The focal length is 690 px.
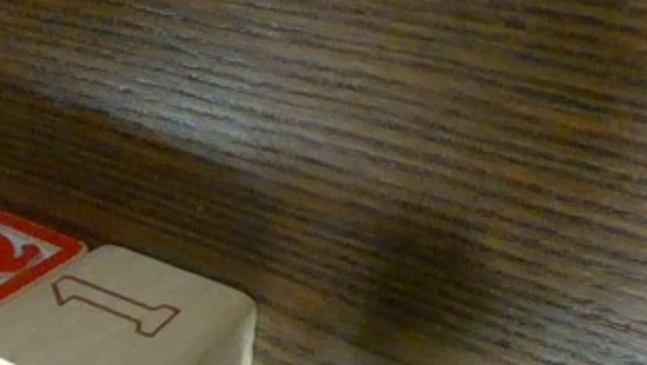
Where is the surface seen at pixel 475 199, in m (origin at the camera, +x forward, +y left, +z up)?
(0.085, -0.019, -0.002)

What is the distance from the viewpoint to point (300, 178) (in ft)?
0.306

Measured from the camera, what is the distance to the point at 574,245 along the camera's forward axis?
3.24 inches

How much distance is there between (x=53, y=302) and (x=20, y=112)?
0.111ft

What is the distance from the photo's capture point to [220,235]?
0.333 feet

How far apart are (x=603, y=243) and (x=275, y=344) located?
0.050m

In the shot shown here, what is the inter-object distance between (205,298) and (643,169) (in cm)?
6.0

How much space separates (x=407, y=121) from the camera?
0.280ft

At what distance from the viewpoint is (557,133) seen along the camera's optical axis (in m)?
0.079

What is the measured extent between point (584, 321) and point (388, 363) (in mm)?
27

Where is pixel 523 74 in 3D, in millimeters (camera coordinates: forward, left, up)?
(78, -22, 12)

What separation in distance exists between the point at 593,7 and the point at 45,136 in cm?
8.2

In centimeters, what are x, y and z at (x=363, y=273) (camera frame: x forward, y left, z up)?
(9.4, -0.5, -1.3)

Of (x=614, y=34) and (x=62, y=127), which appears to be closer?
(x=614, y=34)

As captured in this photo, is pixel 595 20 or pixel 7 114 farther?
pixel 7 114

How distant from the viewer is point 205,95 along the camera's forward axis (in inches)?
3.76

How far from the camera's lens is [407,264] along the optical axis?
9.1 cm

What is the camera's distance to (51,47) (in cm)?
10.3

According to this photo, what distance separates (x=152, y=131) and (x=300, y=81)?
0.084 ft

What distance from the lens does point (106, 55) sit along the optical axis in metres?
0.100

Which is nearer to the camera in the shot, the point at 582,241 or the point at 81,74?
the point at 582,241
